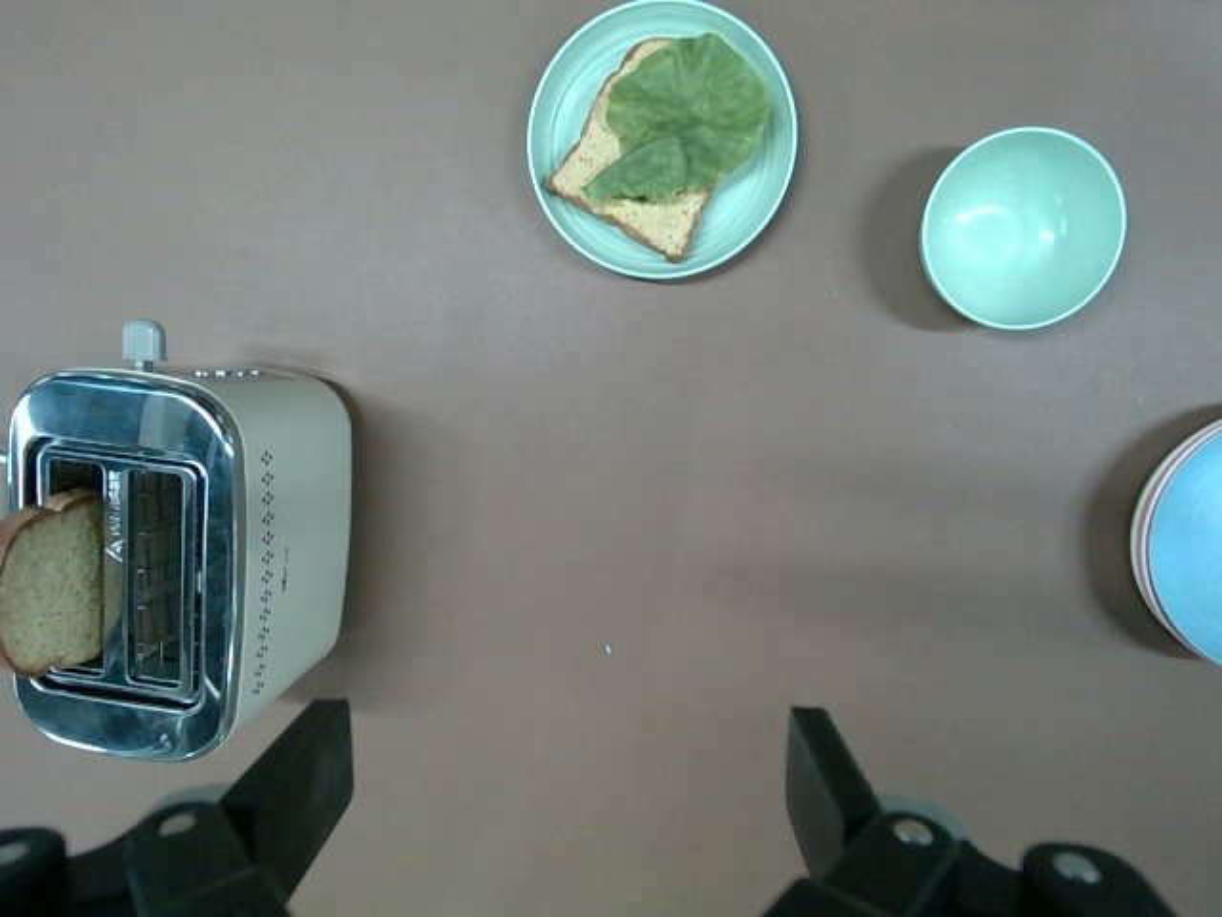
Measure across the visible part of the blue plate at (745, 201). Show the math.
True size ≈ 19.8 cm
Opposite edges: (527, 139), (797, 139)
Size in pixels = 797 − 527 = 270 px
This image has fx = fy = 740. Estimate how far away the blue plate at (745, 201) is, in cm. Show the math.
Depth = focal length × true size / size in pixels = 740 × 19.8 / 270 = 54.3 cm
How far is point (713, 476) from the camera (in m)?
0.593
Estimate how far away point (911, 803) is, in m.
0.616
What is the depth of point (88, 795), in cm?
68.0
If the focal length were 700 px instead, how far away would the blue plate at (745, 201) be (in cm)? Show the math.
Depth = focal length × true size / size in pixels = 700 × 19.8 / 270 = 51.3 cm
